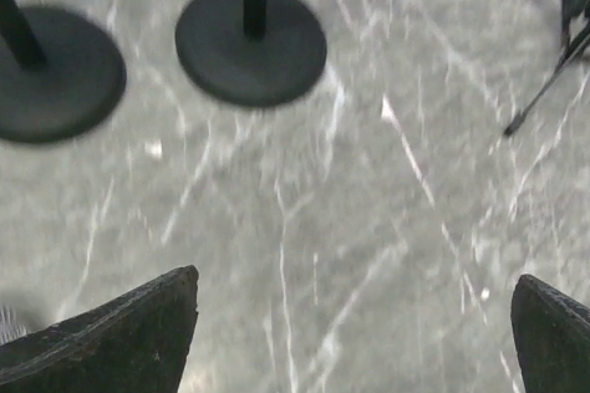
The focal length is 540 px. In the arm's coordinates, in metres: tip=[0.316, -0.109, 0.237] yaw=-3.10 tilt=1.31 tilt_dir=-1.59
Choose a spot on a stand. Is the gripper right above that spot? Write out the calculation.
Stand: at (250, 37)
Where the gripper would land: (288, 379)
Gap right in the picture ≈ -0.049 m
Gap up in the picture ≈ 0.243 m
Picture right, in the arm's axes = (cos(yaw), sin(yaw)) = (cos(-3.10), sin(-3.10)) = (-0.999, -0.042)
Picture up, in the arm's axes = (-sin(yaw), cos(yaw)) = (0.042, -0.999)
Move = gap right * picture right + gap up * picture up = -0.049 * (-0.999, -0.042) + 0.243 * (0.042, -0.999) = (0.059, -0.241) m
New position = tip + move = (0.316, -0.109) + (0.059, -0.241) = (0.375, -0.350) m
Distance to move = sqrt(0.059^2 + (-0.241)^2) = 0.248 m
Lined up (within 0.02 m)? 0.248 >= 0.02, so no
